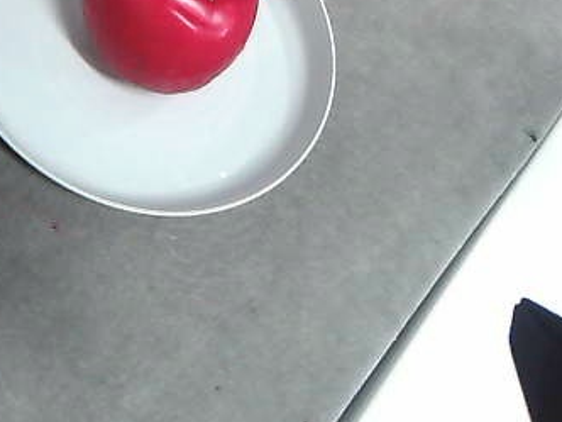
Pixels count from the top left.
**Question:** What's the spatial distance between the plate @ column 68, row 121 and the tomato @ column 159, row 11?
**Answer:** about 6.9 centimetres

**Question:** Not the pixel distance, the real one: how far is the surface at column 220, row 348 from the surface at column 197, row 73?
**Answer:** about 12.0 centimetres

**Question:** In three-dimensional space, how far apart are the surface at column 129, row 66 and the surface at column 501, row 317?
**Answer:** about 23.0 centimetres

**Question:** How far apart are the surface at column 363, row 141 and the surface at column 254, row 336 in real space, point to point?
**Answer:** about 12.1 centimetres

